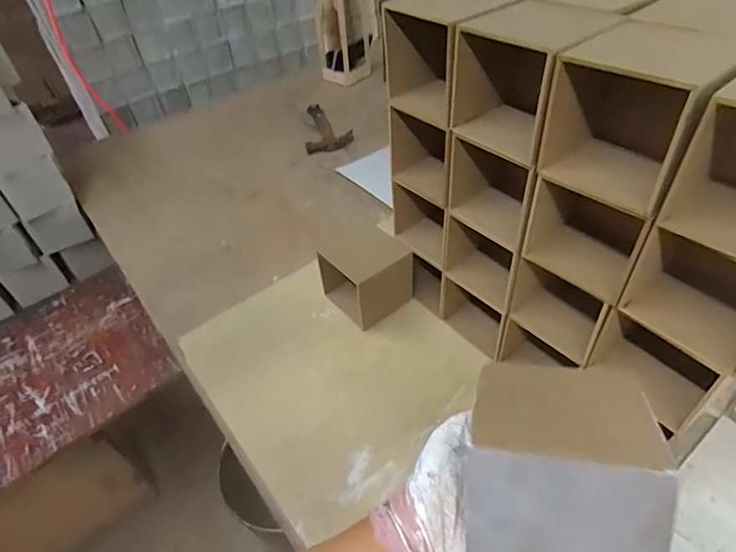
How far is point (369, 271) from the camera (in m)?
0.723
